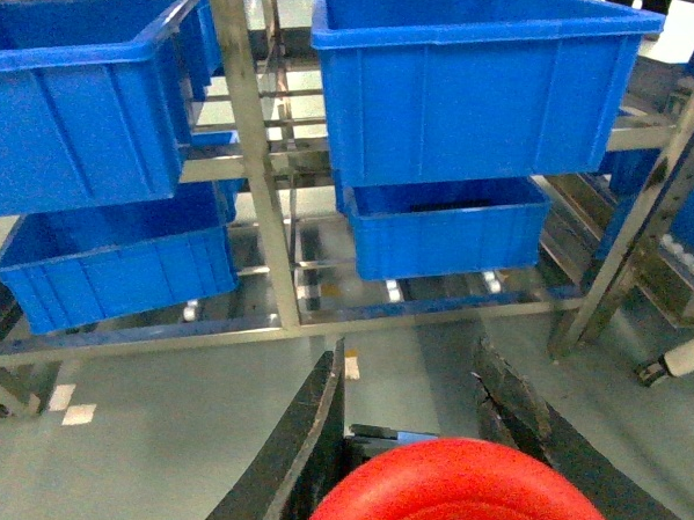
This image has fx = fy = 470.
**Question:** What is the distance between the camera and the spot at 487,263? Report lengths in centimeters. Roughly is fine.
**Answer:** Approximately 104cm.

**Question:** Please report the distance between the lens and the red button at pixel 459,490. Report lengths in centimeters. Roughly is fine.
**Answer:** Approximately 6cm.

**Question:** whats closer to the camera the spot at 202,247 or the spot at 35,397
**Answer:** The spot at 202,247.

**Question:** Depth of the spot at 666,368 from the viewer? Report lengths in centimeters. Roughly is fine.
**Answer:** Approximately 105cm.

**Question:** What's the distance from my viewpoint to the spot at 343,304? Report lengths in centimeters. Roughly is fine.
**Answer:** Approximately 133cm.

